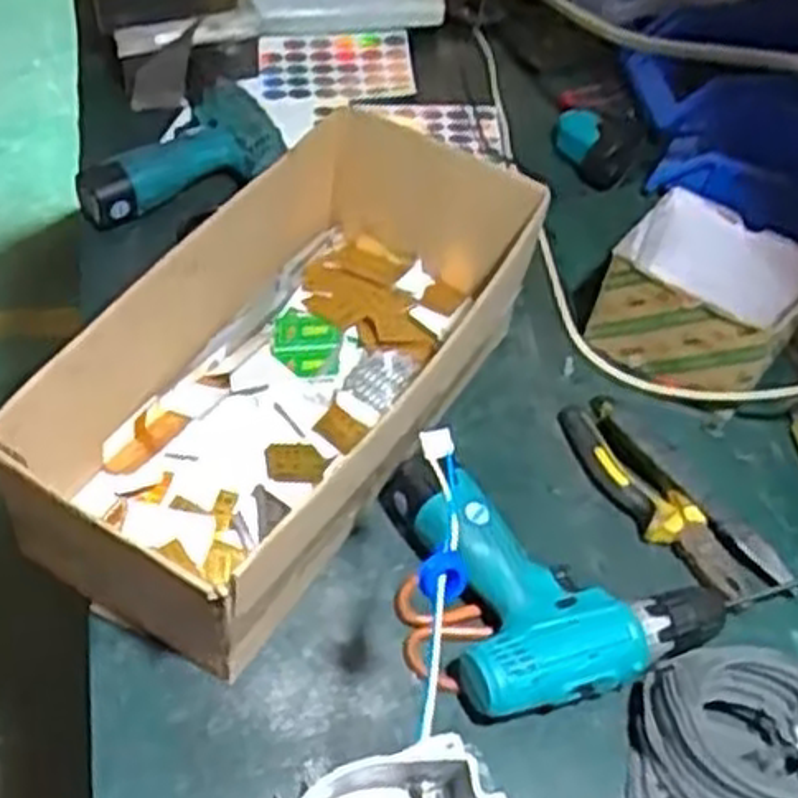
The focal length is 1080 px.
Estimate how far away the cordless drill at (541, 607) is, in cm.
74.6
